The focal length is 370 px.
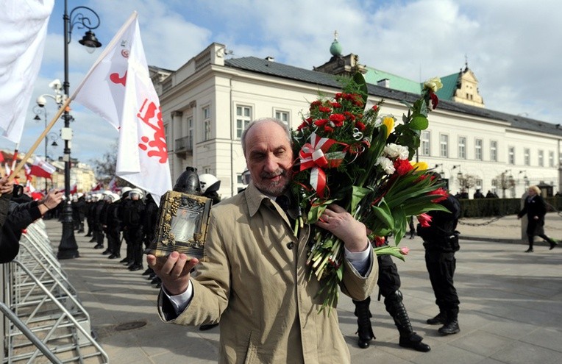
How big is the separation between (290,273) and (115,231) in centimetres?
1126

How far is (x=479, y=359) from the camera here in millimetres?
3828

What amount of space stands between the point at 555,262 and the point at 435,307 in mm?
5308

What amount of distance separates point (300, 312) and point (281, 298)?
0.11m

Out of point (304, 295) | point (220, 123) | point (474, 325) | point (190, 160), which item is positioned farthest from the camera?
point (190, 160)

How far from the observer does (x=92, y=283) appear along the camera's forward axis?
823 cm

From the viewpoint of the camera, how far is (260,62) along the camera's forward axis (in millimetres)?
29656

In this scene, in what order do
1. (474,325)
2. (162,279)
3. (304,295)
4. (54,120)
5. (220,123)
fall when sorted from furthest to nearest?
1. (220,123)
2. (474,325)
3. (54,120)
4. (304,295)
5. (162,279)

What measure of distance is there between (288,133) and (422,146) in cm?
3501

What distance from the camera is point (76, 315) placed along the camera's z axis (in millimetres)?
5320

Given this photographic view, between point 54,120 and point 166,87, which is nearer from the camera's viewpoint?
point 54,120

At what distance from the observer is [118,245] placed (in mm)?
11922

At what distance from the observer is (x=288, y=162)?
6.20ft

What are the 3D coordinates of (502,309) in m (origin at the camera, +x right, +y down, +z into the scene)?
(3.19, 1.84, 5.38)

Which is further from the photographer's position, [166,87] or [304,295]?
[166,87]

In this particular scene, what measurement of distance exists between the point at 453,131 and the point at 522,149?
44.3ft

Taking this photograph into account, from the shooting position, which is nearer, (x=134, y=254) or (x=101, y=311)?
(x=101, y=311)

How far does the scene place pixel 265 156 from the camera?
1854 mm

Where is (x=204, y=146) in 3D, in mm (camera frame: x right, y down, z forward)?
(-5259, -2439, 25797)

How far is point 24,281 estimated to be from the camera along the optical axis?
22.9ft

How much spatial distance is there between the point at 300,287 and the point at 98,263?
35.5ft

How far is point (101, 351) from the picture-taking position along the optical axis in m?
3.48

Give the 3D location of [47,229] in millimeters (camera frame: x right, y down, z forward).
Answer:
(-14578, 2985, 23312)
